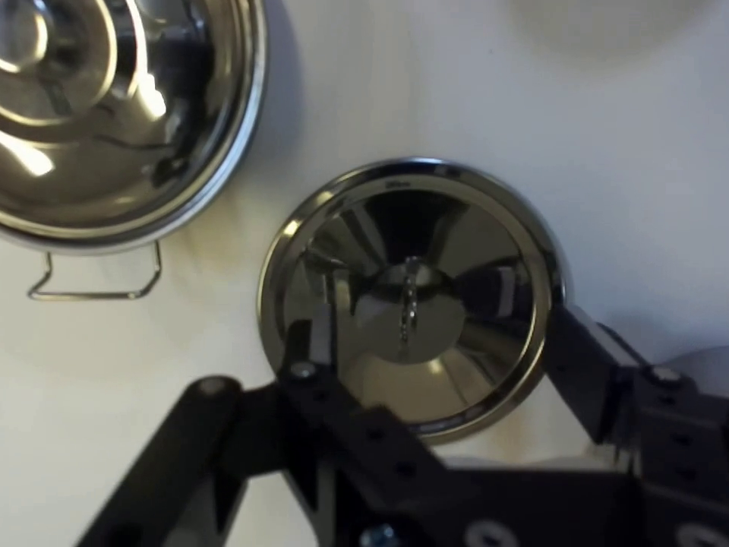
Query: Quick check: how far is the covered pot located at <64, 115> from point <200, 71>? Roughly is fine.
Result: Approximately 3 cm
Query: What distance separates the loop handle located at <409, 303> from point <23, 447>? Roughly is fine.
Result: Approximately 15 cm
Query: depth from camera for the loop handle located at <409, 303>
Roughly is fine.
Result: Approximately 18 cm
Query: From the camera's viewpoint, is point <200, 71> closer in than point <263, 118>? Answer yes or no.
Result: Yes
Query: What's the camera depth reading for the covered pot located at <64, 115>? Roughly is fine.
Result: Approximately 13 cm
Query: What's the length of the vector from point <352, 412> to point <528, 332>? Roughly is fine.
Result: Approximately 9 cm
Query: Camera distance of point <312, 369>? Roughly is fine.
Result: Approximately 12 cm
